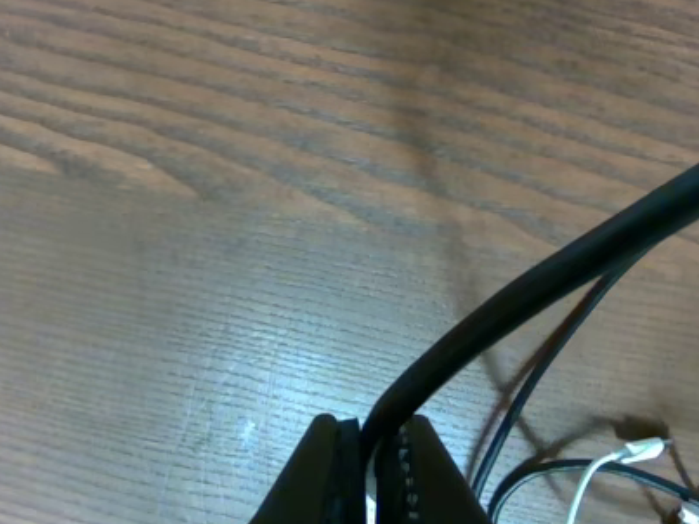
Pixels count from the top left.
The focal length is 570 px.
pixel (x=236, y=356) vs pixel (x=342, y=479) closest ... pixel (x=342, y=479)
pixel (x=651, y=380) distance from lens (millimeters) ... 236
pixel (x=462, y=205) camera distance (millimeters) ... 233
pixel (x=87, y=431) distance to camera (millimeters) ... 261
true distance pixel (x=342, y=479) to pixel (x=462, y=205) (millimeters) ... 170
measured depth of pixel (x=375, y=137) (millimeters) ... 233
range to pixel (x=562, y=354) (millimeters) ... 238
